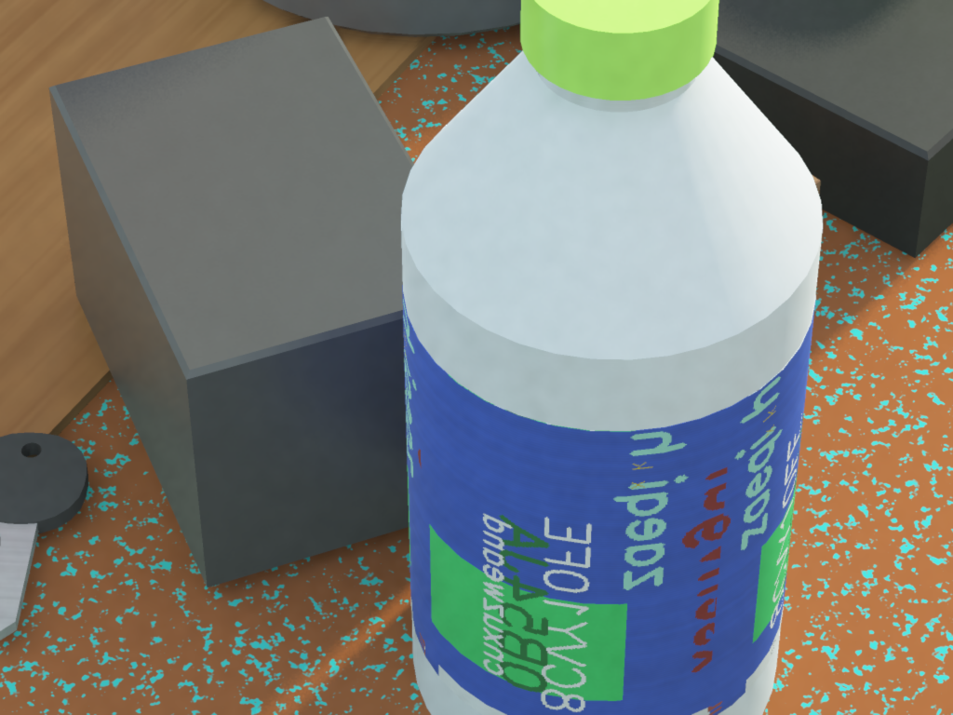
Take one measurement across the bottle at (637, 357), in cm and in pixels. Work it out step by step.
Actual size ≈ 6.7 cm
Endpoints: (404, 357), (809, 357)
Apparent size = 809 − 404 = 405 px
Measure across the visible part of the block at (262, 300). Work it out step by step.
Actual size ≈ 10.2 cm
Endpoints: (199, 48), (326, 550)
Apparent size = √((326 − 199)² + (550 − 48)²) = 518 px
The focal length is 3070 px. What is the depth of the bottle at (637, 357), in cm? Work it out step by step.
Distance = focal length × actual size / apparent size = 3070 × 6.7 / 405 = 50.8 cm
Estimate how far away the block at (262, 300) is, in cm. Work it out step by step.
Distance = focal length × actual size / apparent size = 3070 × 10.2 / 518 = 60.5 cm
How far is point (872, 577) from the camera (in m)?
0.589
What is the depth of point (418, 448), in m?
0.519
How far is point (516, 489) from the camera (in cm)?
49.9
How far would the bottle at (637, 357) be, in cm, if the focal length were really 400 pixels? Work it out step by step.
Distance = focal length × actual size / apparent size = 400 × 6.7 / 405 = 6.6 cm
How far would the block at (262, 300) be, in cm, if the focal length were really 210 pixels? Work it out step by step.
Distance = focal length × actual size / apparent size = 210 × 10.2 / 518 = 4.1 cm
